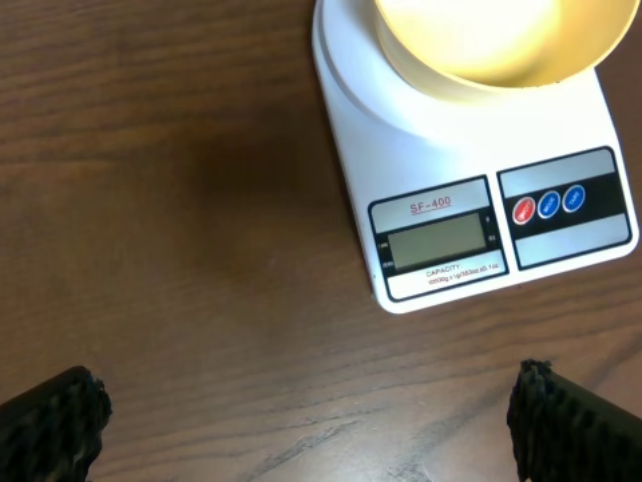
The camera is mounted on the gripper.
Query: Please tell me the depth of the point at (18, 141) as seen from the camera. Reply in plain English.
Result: Estimated at 25.1 centimetres.
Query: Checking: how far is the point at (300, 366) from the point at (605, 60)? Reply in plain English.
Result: That's roughly 26.2 centimetres.
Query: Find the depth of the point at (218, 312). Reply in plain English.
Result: The point at (218, 312) sits about 24.4 centimetres away.
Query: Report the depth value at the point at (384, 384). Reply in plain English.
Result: Around 24.3 centimetres.
